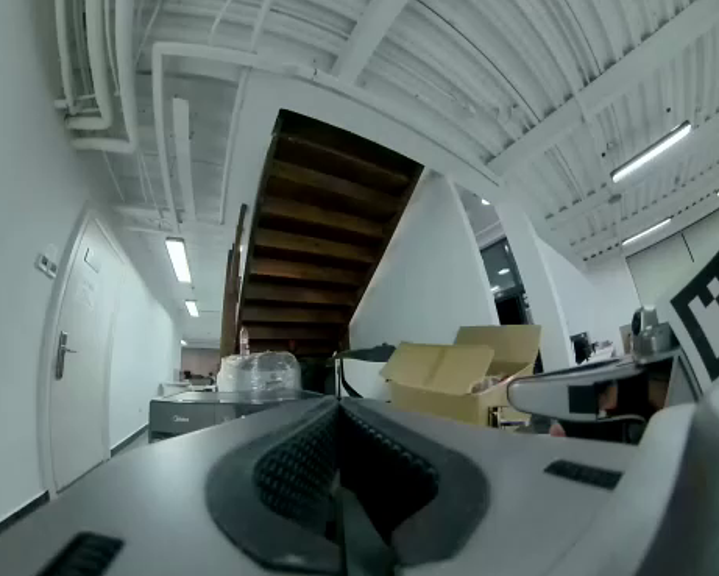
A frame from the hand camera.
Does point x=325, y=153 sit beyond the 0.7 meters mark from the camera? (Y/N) Y.
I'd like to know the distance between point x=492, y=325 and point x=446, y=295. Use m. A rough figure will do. 0.4
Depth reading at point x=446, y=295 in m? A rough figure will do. 1.8
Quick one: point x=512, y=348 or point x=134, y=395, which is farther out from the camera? point x=134, y=395
